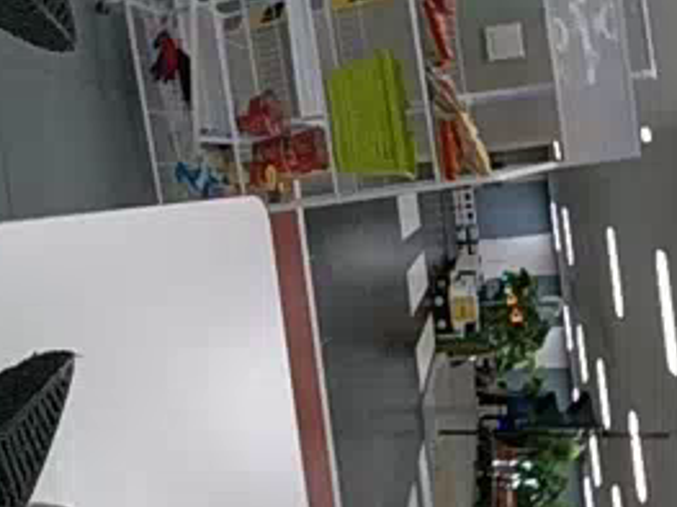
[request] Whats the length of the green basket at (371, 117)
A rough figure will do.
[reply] Around 1 foot.
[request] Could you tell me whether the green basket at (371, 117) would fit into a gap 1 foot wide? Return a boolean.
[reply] True
